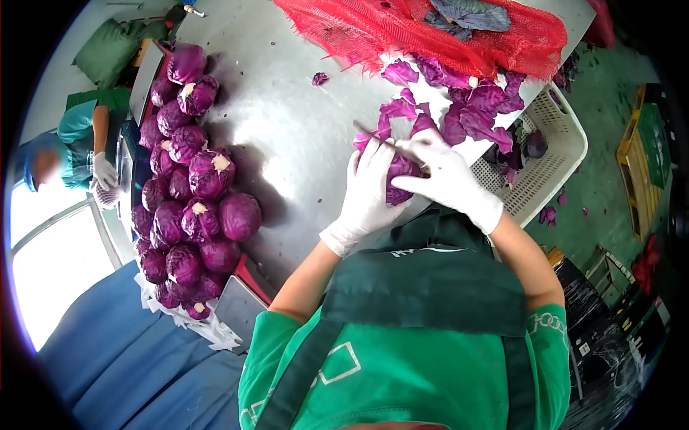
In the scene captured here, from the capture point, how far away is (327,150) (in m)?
0.440

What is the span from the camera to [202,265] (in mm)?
489

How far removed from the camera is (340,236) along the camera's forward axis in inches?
13.39

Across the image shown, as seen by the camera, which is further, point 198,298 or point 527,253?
point 198,298

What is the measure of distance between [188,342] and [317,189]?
931 millimetres

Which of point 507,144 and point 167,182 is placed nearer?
point 507,144

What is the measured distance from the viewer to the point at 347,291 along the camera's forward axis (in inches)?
9.38

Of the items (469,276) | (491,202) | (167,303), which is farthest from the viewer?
(167,303)

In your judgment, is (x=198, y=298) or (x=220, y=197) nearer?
(x=220, y=197)

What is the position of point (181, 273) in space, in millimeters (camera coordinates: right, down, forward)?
(-420, 140, 416)

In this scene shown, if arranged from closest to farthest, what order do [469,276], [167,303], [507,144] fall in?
[469,276]
[507,144]
[167,303]

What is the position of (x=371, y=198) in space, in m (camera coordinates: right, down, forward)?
(0.031, -0.027, 0.318)

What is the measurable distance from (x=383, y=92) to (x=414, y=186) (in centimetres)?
20.5

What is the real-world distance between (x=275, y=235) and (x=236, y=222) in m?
0.128

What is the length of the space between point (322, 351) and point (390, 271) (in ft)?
0.375

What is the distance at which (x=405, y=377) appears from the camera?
140 millimetres

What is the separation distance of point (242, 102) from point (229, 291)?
0.484 meters

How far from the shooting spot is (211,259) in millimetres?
475

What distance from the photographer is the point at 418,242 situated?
0.369 meters

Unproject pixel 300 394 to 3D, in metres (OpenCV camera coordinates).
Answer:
(-0.044, 0.158, 0.145)

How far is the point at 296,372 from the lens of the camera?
15.9 cm

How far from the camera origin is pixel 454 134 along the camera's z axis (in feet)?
1.172

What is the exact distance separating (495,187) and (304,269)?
2.787 feet
